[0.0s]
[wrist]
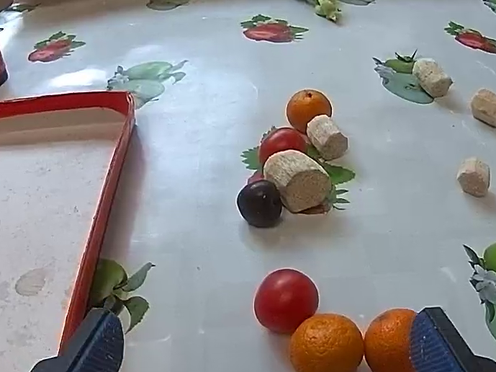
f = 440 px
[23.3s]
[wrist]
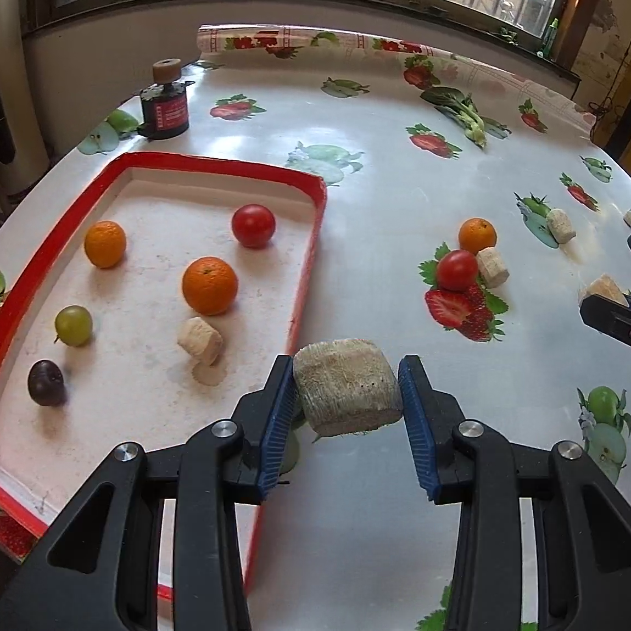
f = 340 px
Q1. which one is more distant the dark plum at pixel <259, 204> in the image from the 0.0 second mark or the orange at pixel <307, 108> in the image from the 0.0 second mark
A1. orange

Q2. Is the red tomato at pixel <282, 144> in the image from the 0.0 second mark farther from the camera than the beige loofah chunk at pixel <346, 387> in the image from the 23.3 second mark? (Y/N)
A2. Y.

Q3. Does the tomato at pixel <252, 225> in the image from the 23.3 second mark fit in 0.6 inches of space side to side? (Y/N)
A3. N.

